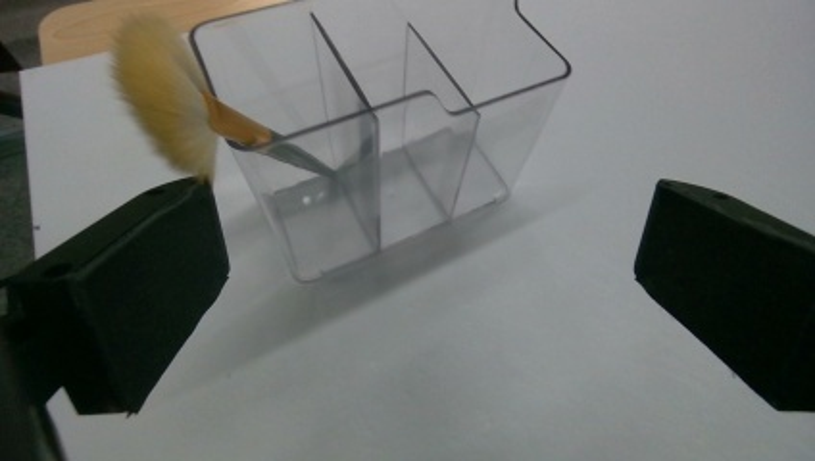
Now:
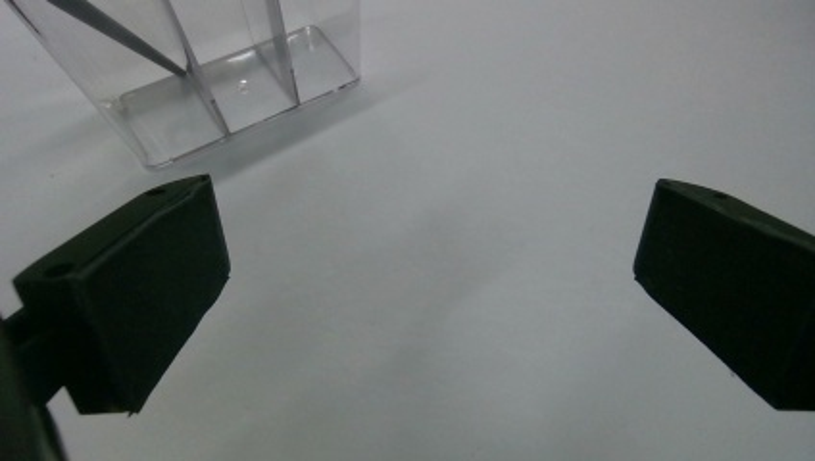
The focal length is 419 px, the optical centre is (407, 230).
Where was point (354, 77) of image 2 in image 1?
[505, 191]
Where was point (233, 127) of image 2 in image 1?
[383, 243]
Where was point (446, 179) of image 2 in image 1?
[605, 322]
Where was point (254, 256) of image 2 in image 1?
[404, 396]
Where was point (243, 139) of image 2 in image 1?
[391, 255]
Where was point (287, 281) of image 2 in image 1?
[438, 431]
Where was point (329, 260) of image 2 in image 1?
[483, 410]
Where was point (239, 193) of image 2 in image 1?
[387, 317]
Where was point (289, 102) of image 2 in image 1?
[439, 216]
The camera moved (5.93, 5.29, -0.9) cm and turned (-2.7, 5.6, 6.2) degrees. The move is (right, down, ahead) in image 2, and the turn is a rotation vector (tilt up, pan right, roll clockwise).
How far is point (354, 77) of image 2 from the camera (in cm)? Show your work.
Match in image 1: (505, 191)
Lens distortion: small
Without the rotation = (505, 191) rotated by (2.7, -5.6, -6.2) degrees = (457, 164)
Parallax in x = 457 - 354 = 103 px
Pixels from centre = 457 - 407 = 50 px
Depth = (focal length * move right - pixels from centre * move ahead) / parallax = (419 * 5.93 - 50 * (-0.9)) / 103 = (2484.67 - (-45)) / 103 = 2529.67 / 103 = 24.6 cm
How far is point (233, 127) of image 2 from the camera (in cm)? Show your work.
Match in image 1: (383, 243)
Lens distortion: small
Without the rotation = (383, 243) rotated by (2.7, -5.6, -6.2) degrees = (342, 228)
Parallax in x = 342 - 233 = 109 px
Pixels from centre = 342 - 407 = -65 px
Depth = (focal length * move right - pixels from centre * move ahead) / parallax = (419 * 5.93 - (-65) * (-0.9)) / 109 = (2484.67 - 58.5) / 109 = 2426.17 / 109 = 22.3 cm
